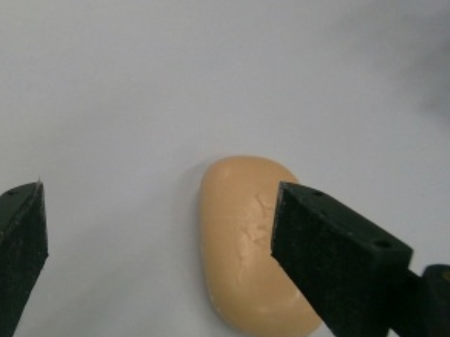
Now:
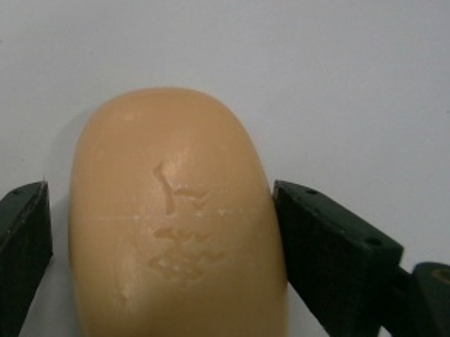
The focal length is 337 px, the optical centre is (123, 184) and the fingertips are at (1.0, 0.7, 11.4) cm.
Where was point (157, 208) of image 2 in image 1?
[257, 214]
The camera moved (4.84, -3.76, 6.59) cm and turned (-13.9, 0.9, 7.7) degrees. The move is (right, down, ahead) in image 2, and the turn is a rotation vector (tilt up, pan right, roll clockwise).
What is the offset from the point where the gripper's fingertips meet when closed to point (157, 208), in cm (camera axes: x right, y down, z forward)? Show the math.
In image 1: (257, 214)
Lens distortion: small
Corrected for the turn = (257, 214) rotated by (13.9, -0.9, -7.7) degrees = (250, 114)
Shift in y = 114 - 208 = -94 px
Pixels from centre = 114 - 184 = -70 px
Depth = (focal length * move down - pixels from centre * move ahead) / shift = (337 * (-3.76) - (-70) * 6.59) / (-94) = (-1267.12 - (-461.3)) / (-94) = -805.82 / (-94) = 8.6 cm
Right of the camera = (x - centre x) * depth / focal length = (157 - 123) * 8.6 / 337 = 0.9 cm
Down from the camera = (y - centre y) * depth / focal length = (208 - 184) * 8.6 / 337 = 0.6 cm
From the fingertips = (right, down, depth) - fingertips = (0.9, 0.6, 8.6) - (1.0, 0.7, 11.4) = (-0.1, -0.1, -2.8) cm
If I closed now, would that point be between the fingertips? maybe
